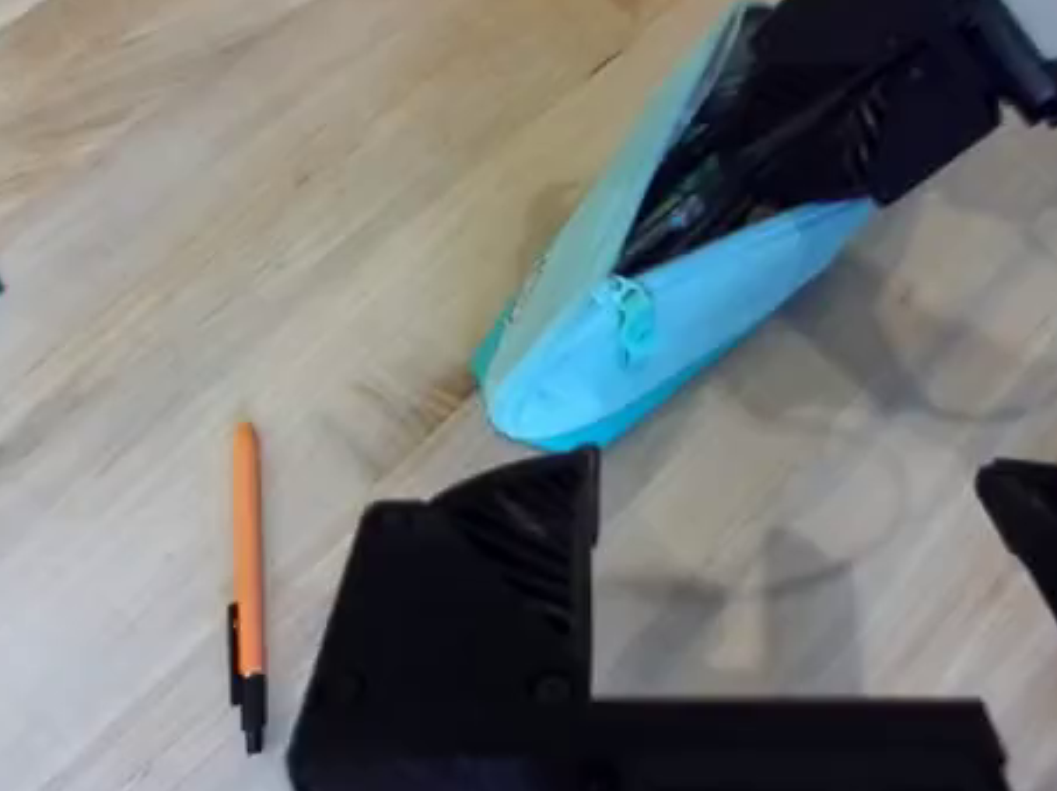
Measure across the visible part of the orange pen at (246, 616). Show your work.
True size ≈ 14.6 cm
Edge pixels: (243, 423), (249, 752)
Size in the image = √((249 − 243)² + (752 − 423)²) = 329 px
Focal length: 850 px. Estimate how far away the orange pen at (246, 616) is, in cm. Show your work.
Depth = focal length × true size / size in the image = 850 × 14.6 / 329 = 37.7 cm
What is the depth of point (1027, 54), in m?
0.285
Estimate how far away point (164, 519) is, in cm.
39.2
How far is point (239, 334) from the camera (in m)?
0.418
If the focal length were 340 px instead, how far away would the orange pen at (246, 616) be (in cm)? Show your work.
Depth = focal length × true size / size in the image = 340 × 14.6 / 329 = 15.1 cm
